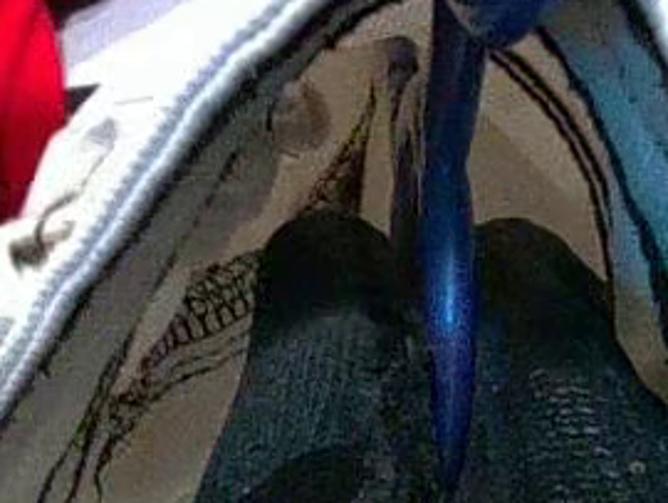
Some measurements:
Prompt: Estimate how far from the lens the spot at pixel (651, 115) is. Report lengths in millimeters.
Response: Close to 65 millimeters.

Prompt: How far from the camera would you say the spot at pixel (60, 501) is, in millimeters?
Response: Looks like 89 millimeters.

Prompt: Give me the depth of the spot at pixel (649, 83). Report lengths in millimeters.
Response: Close to 63 millimeters.

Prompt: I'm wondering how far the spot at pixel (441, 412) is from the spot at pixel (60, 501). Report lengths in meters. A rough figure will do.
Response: About 0.04 meters.

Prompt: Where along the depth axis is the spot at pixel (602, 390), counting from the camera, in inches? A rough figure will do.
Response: Its depth is about 3 inches.

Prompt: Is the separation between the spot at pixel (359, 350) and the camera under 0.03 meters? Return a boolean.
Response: false

